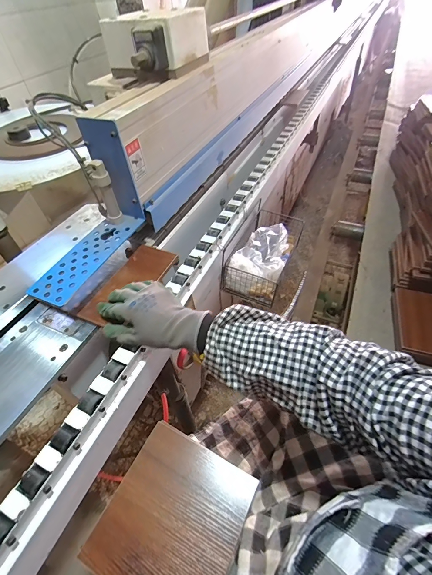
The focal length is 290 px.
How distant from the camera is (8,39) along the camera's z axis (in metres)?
1.85

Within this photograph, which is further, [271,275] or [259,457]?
[271,275]

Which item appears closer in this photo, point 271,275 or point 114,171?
point 114,171

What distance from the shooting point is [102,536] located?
0.40 meters

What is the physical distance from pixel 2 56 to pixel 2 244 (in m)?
1.72

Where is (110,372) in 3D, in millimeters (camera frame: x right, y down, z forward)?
(-153, 124, 417)

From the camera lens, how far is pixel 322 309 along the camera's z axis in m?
1.31

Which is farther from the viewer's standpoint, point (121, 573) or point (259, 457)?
point (259, 457)

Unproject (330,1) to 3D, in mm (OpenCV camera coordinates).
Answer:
(643, -1609, 1616)

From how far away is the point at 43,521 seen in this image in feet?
1.13

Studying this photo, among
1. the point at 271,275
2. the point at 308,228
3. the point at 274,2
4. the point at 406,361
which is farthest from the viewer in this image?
the point at 308,228

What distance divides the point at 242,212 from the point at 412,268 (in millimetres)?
445

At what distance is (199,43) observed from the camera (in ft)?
2.01

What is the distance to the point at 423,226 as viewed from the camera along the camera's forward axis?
715 mm

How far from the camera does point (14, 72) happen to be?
189.7 cm

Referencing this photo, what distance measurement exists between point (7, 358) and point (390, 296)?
880 millimetres

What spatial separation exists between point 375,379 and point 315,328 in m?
0.09

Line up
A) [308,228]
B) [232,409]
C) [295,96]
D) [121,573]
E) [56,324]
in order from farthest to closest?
[308,228] > [295,96] > [232,409] > [56,324] > [121,573]

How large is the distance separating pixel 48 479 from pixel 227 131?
84.3cm

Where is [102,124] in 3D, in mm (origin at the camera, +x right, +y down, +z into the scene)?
(-173, -250, 441)

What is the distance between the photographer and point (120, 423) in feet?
1.47

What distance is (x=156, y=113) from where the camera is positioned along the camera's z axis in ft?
1.70

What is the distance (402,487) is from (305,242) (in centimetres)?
199.0
